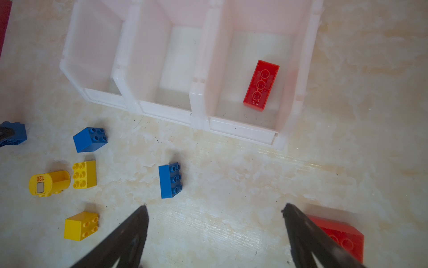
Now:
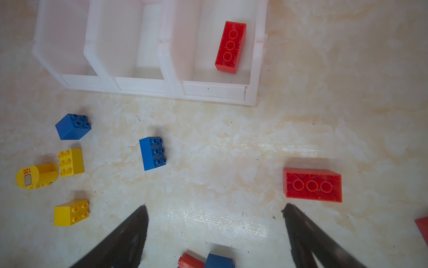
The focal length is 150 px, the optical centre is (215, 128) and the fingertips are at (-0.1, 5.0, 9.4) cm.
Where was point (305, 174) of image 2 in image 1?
[326, 226]
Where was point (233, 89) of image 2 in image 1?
[261, 133]
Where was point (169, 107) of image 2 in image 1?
[190, 133]
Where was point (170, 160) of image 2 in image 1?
[186, 187]
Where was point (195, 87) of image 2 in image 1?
[223, 124]
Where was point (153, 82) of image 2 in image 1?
[180, 111]
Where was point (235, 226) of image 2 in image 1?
[247, 265]
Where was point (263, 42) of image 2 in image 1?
[303, 100]
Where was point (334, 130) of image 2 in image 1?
[358, 184]
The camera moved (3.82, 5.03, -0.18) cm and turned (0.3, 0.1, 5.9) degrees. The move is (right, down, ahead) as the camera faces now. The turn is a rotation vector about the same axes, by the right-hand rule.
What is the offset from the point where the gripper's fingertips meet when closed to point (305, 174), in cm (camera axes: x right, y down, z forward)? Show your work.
Match in image 1: (326, 226)
Lens distortion: small
Without the rotation = (326, 226) rotated by (-0.3, -0.1, -5.9) degrees = (335, 215)
Disparity in y = 215 - 174 = 41 px
Pixels from centre = 215 - 128 = 87 px
Depth = (focal length × move down - pixels from centre × move ahead) / disparity = (150 × 5.03 - 87 × (-0.18)) / 41 = (754.5 - (-15.66)) / 41 = 770.16 / 41 = 18.8 cm
Right of the camera ≈ 11.3 cm
Down from the camera ≈ 5.4 cm
Offset = (right, down, depth) - fingertips = (11.3, 5.4, 18.8) - (-0.1, 5.0, 9.4) = (11.4, 0.4, 9.4) cm
Between the fingers? no
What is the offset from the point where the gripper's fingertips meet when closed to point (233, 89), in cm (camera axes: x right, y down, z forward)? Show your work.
Match in image 1: (261, 133)
Lens distortion: small, but non-square pixels can throw off triangulation
Depth by eye ≈ 20.2 cm
Right of the camera ≈ 2.4 cm
Down from the camera ≈ -4.8 cm
Offset = (right, down, depth) - fingertips = (2.4, -4.8, 20.2) - (-0.1, 5.0, 9.4) = (2.5, -9.8, 10.8) cm
Between the fingers? no
